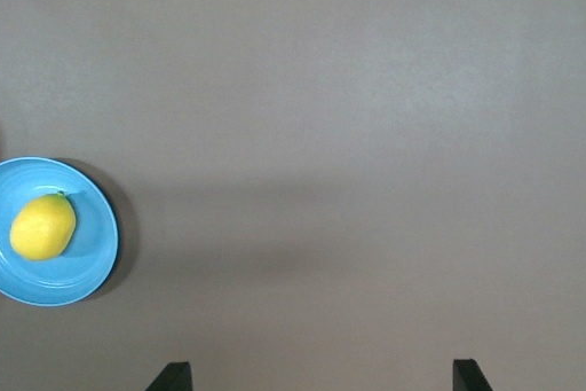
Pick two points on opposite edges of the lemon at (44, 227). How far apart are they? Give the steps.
Actual span ≈ 6.7 cm
Edge pixels: (24, 207), (65, 248)
Span in pixels = √((65 − 24)² + (248 − 207)²) = 58 px
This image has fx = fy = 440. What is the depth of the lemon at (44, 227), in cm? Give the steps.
Depth = focal length × actual span ÷ span in pixels = 440 × 6.7 ÷ 58 = 50.8 cm
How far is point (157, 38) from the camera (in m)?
0.553
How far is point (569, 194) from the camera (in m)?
0.594
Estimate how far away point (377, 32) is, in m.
0.555
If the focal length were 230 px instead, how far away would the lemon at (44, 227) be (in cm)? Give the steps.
Depth = focal length × actual span ÷ span in pixels = 230 × 6.7 ÷ 58 = 26.6 cm
